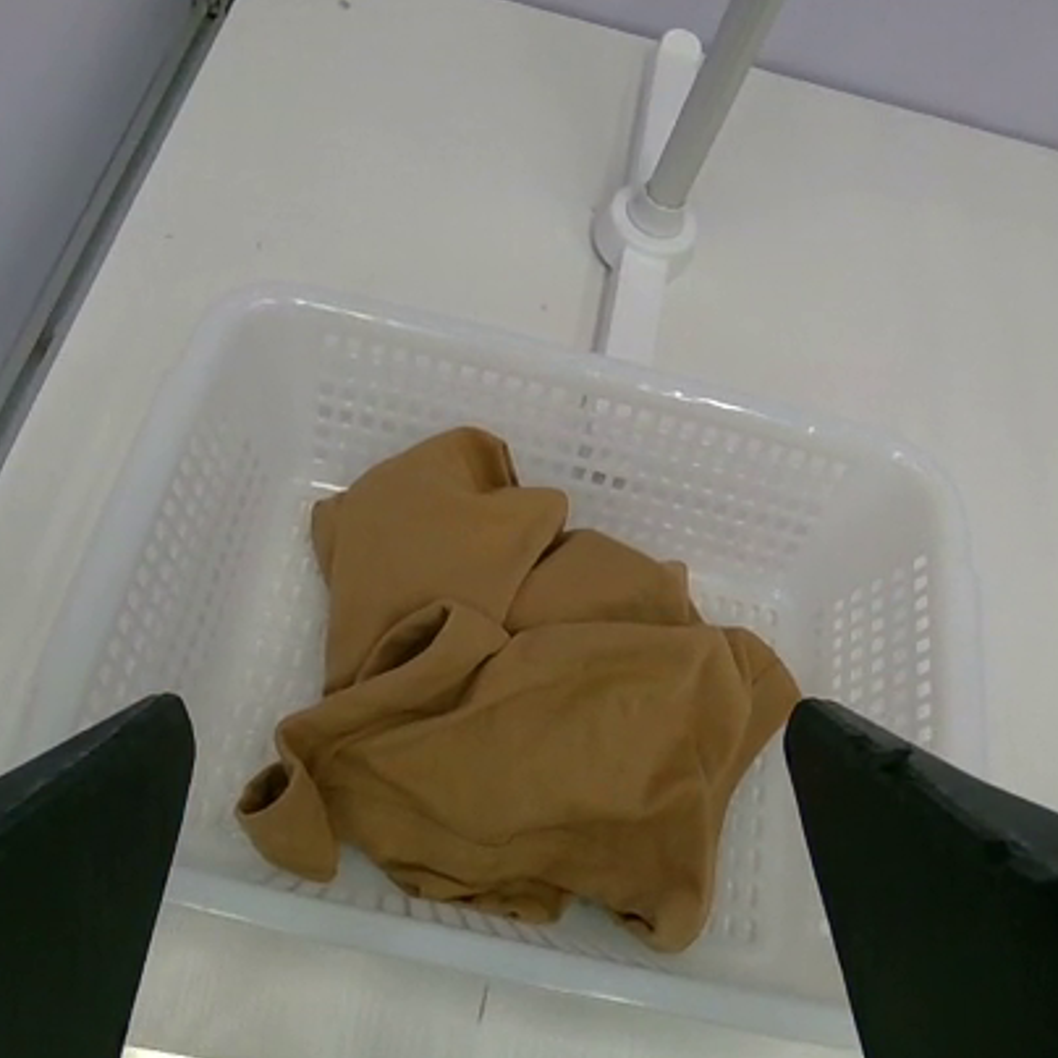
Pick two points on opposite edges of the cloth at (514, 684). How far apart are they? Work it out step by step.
Real span ≈ 20.5 cm
Edges: (329, 638), (761, 746)
Span in pixels = √((761 − 329)² + (746 − 638)²) = 445 px
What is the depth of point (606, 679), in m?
0.42
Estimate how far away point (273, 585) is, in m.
0.49
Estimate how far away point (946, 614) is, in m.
0.43
